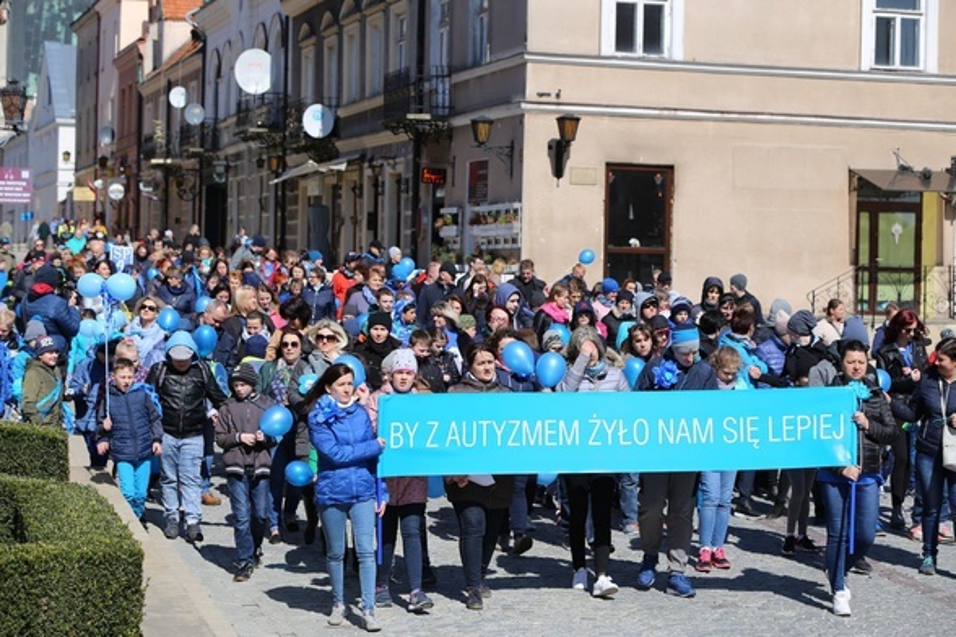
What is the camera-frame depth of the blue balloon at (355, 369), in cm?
1163.3
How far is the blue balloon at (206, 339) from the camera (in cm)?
1618.8
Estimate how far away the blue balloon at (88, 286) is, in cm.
1692.2
